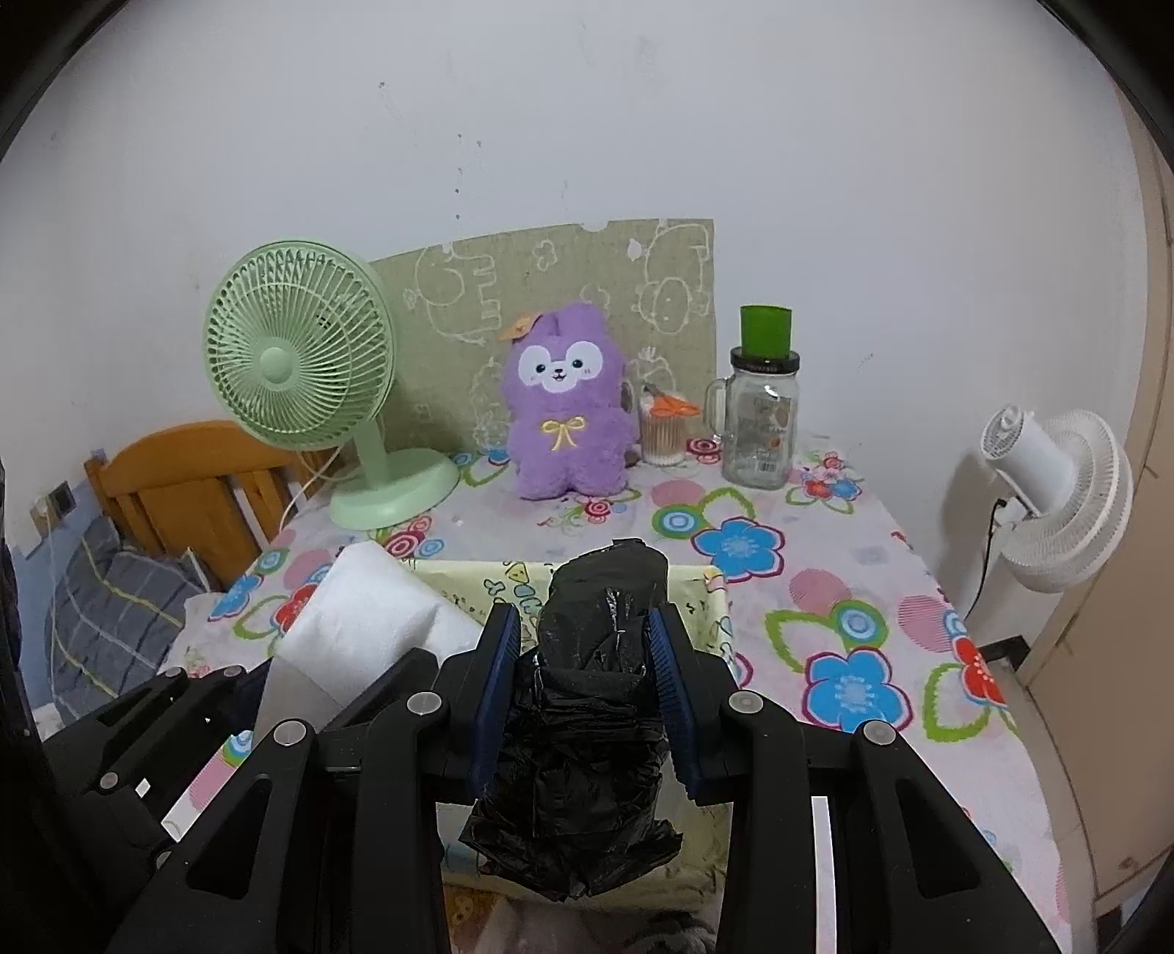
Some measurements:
nearer the camera, the black plastic bag at (564, 823) or the purple plush toy at (572, 432) - The black plastic bag.
breadth of the purple plush toy at (572, 432) - 0.121 m.
